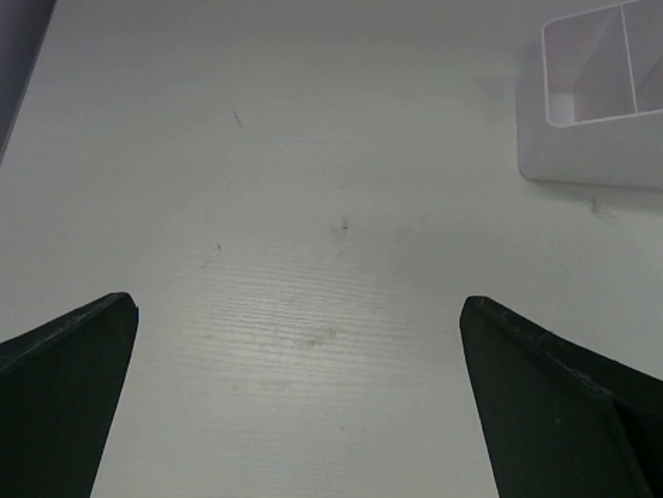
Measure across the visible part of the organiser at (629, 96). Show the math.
Physical span: about 13.7 cm
Edges: (615, 6), (661, 188)
Span in the image = sqrt((661 - 615)^2 + (188 - 6)^2) = 188 px
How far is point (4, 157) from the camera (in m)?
0.458
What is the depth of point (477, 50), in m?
0.482
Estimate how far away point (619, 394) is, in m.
0.080
